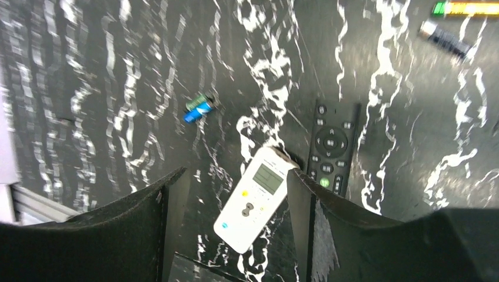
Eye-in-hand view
Report fingertip-to-dark greenish battery at column 203, row 97 range. [cm] Format: JSON Answer: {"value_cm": 17.3}
How close are the fingertips to the remote control at column 333, row 141, distance-wise (cm)? Format: JSON Answer: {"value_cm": 12.4}
